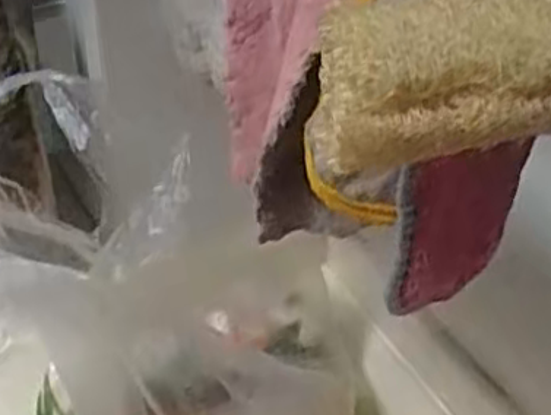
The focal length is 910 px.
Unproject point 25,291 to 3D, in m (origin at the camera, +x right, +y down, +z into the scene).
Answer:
(-0.128, 0.043, 0.473)

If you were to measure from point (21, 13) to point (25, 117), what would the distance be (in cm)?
36.5

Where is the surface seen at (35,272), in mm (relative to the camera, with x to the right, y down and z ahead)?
(-121, 33, 466)

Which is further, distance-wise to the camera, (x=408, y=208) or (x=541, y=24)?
(x=408, y=208)

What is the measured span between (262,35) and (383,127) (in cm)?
18.9

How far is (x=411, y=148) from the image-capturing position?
27.3 centimetres

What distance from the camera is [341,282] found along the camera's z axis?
854 millimetres

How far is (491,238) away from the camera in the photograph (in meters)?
0.406

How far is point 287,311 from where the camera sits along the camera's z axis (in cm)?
69.0

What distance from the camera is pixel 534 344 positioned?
2.064 ft

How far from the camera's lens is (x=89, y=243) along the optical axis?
59.3cm

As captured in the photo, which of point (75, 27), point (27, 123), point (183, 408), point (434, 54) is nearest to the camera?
point (434, 54)

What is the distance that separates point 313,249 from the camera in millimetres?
830

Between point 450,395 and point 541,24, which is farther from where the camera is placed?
point 450,395

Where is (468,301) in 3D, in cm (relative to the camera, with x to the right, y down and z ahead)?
(14.9, 7.3, 70.5)

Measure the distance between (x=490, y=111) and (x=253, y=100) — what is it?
8.10 inches

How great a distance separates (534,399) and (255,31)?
33.5 cm

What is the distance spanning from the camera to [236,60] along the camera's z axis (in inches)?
17.74

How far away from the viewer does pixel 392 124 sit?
10.52 inches

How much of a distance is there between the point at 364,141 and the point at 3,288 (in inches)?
10.47

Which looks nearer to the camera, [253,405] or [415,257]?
[415,257]

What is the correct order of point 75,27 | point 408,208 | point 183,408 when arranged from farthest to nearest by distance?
point 75,27 > point 183,408 > point 408,208

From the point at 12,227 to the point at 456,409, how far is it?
1.117 feet
